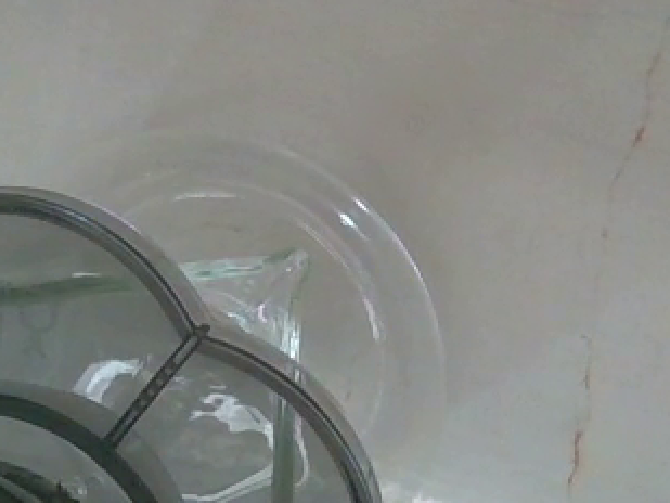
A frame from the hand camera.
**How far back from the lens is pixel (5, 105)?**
0.210 meters

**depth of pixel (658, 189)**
0.198 meters

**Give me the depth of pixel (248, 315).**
0.211 meters

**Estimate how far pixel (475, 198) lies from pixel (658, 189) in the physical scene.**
0.040 meters

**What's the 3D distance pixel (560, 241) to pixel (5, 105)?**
0.139 meters

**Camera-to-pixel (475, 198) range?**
0.202 meters

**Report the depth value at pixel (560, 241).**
0.202 meters

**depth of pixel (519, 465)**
0.209 meters

